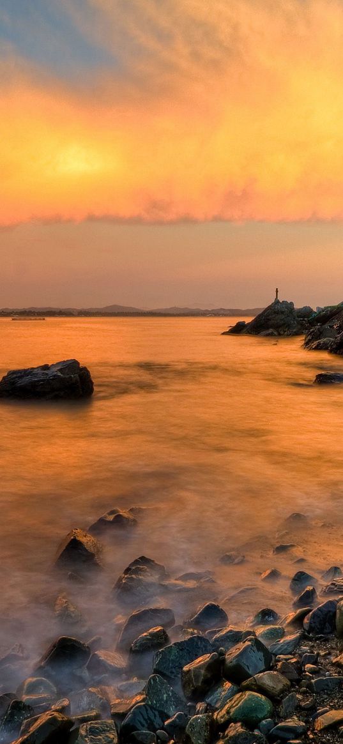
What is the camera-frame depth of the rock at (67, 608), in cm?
362.3
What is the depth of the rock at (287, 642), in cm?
297.8
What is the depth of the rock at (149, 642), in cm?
317.6
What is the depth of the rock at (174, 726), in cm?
245.3
